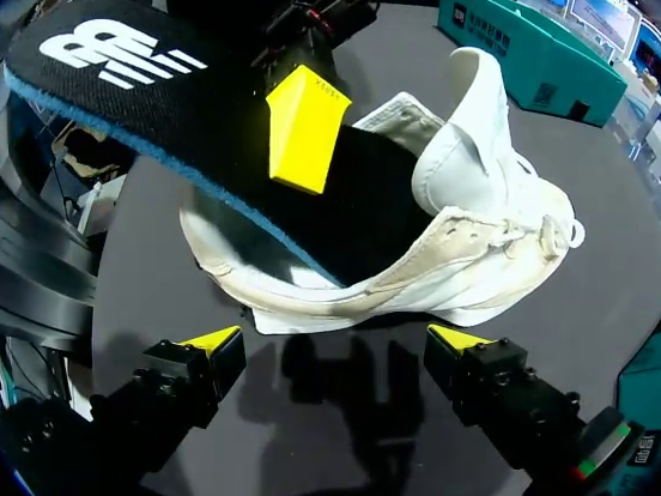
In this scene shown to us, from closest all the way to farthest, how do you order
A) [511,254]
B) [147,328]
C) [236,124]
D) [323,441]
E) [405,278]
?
1. [236,124]
2. [405,278]
3. [511,254]
4. [323,441]
5. [147,328]

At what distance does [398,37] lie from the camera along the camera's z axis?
373 millimetres

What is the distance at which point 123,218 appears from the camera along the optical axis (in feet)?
0.82

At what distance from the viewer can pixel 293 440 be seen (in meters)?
0.15

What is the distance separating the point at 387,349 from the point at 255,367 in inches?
3.97

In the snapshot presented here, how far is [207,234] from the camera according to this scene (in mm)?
97

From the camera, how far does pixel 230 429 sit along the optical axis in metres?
0.15

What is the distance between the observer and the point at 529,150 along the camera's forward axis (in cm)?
23.2

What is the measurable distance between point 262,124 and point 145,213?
0.27 metres

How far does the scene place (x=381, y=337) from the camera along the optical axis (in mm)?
177

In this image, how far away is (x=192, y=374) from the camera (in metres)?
0.06

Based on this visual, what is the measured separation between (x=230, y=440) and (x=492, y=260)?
0.751 ft

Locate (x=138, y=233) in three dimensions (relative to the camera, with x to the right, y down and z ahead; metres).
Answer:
(-0.228, -0.016, 0.238)

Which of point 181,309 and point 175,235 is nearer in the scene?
point 181,309

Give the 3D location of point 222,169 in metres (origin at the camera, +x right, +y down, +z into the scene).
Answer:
(-0.030, -0.022, 0.064)

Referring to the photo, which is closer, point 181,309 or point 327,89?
point 327,89

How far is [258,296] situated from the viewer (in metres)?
0.11

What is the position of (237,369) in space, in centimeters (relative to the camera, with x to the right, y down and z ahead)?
(-4.3, 5.6, 10.2)

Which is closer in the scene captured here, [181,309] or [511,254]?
[511,254]

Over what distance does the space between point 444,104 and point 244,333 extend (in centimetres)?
34.6

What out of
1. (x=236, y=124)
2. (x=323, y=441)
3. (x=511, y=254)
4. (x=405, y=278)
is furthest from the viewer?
(x=323, y=441)

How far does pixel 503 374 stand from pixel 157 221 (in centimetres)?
31.8

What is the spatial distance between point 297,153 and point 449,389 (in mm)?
107
